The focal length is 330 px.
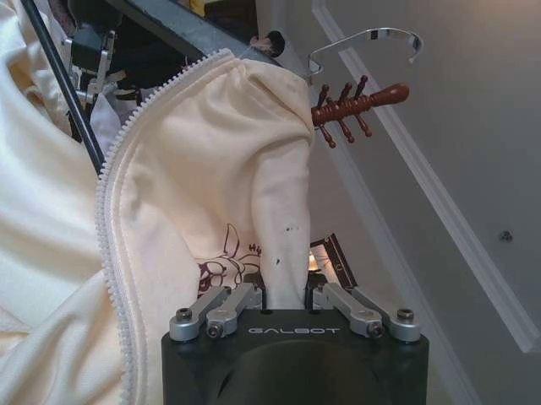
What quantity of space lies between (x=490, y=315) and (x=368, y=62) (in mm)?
2538

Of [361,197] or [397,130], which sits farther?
[361,197]

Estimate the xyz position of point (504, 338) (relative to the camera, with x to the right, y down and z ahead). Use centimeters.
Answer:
(175.4, 99.5, 242.8)

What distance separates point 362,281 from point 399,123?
5.270 feet

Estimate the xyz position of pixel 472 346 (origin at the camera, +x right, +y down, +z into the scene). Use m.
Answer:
(1.766, 1.219, 2.814)

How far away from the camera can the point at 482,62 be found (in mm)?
2076

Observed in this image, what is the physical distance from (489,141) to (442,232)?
2.858 feet

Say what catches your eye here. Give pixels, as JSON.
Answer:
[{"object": "cream fabric", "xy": [253, 168]}]

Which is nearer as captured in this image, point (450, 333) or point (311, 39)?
point (450, 333)

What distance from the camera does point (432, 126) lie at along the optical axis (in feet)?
8.857

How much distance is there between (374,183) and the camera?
3.702 m

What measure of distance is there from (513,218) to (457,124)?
2.501 ft

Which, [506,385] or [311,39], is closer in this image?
[506,385]

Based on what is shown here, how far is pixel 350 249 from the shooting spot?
364.2cm

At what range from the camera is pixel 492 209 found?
2.339 metres

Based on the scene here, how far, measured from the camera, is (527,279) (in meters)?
2.228

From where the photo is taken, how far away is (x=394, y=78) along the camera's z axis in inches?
116.40

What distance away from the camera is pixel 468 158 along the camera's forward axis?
2.411 meters
